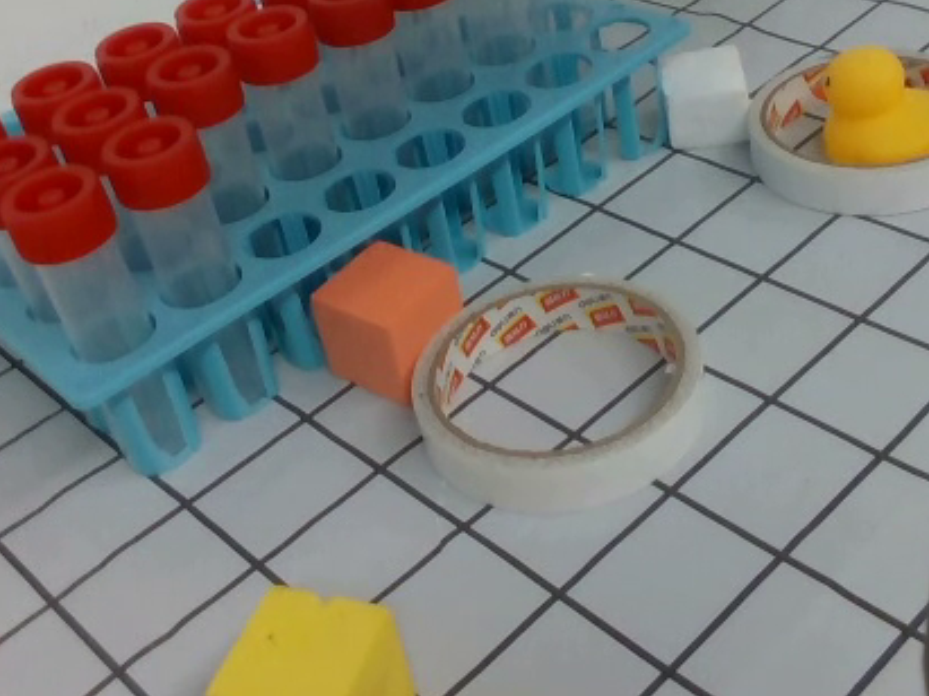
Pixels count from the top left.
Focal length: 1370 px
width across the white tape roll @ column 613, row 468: 8.7 centimetres
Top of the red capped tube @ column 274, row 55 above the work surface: 10.8 centimetres
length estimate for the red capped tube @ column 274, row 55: 6.0 centimetres
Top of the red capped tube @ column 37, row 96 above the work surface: 10.8 centimetres
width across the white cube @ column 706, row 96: 3.2 centimetres
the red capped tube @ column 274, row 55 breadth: 2.6 centimetres
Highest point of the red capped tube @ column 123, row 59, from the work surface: 10.9 centimetres
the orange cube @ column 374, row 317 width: 3.8 centimetres
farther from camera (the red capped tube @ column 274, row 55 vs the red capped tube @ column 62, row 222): the red capped tube @ column 274, row 55
